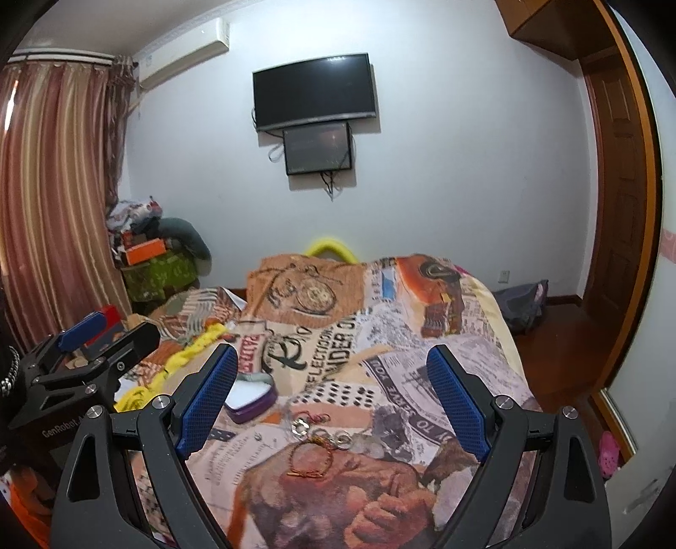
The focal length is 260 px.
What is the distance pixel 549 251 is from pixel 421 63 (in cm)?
155.4

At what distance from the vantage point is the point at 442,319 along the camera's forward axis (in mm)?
647

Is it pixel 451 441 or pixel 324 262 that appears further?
pixel 324 262

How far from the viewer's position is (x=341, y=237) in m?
1.639

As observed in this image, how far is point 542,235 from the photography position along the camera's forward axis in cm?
137.3

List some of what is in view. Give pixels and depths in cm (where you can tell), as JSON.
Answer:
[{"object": "small red-corded charm", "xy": [318, 419], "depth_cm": 31.1}, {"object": "wooden door", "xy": [613, 211]}]

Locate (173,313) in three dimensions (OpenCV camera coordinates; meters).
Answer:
(-0.762, 0.167, 1.113)

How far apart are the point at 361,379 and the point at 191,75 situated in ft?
7.362

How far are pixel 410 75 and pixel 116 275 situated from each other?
7.826 feet

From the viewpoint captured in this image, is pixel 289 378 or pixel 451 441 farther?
pixel 289 378

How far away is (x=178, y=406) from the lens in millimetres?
72

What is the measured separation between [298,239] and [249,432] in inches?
57.95

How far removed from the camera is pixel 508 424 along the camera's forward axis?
6.0 centimetres

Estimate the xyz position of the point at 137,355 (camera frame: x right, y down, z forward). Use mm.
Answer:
(-112, 44, 118)

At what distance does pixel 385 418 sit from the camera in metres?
0.302

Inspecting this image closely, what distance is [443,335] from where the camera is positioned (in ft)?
1.794

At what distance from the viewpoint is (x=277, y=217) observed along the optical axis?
65.08 inches

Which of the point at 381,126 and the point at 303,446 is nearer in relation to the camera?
the point at 303,446
